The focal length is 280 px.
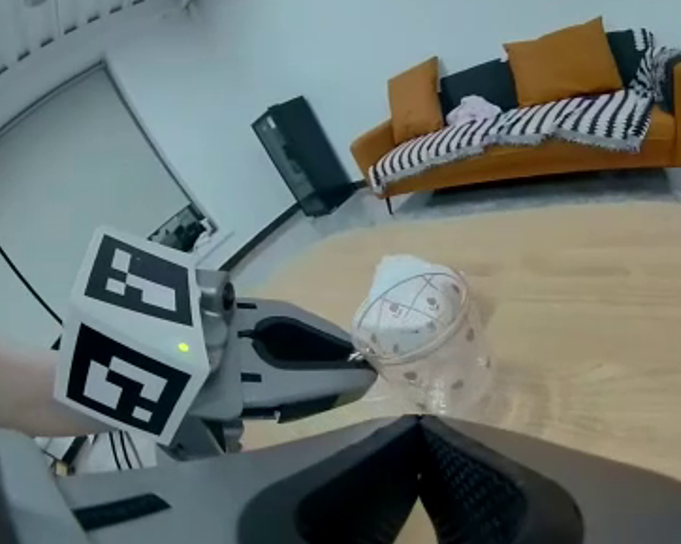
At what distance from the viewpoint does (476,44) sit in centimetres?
127.1

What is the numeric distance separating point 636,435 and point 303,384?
0.246 meters

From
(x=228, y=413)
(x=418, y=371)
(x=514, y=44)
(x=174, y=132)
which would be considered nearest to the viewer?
(x=228, y=413)

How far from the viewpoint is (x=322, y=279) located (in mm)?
596

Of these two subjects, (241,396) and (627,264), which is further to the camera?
(627,264)

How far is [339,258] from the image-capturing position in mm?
630

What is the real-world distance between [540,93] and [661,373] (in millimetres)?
1466

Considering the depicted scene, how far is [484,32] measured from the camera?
1199 mm

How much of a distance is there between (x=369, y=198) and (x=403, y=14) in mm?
1415

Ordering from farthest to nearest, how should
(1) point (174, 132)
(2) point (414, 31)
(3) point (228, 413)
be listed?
(1) point (174, 132)
(2) point (414, 31)
(3) point (228, 413)

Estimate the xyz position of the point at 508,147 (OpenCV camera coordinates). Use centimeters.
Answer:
(67.4, -53.7, 99.5)

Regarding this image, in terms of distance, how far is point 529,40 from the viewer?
3.185 ft

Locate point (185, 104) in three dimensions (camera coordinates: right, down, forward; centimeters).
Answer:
(-162.3, -162.8, 262.3)

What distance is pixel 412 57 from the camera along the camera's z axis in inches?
62.34

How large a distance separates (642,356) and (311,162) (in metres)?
2.657

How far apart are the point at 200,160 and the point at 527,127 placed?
2.914 m

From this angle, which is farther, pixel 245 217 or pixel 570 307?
pixel 245 217

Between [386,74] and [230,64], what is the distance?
6.145ft

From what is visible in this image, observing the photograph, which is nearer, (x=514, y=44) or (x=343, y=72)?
(x=514, y=44)

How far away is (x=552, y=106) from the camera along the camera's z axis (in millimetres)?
940

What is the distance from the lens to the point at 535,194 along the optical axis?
115.2cm

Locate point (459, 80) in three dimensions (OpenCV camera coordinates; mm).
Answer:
(648, -1173, 1424)

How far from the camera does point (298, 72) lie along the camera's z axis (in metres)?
2.258
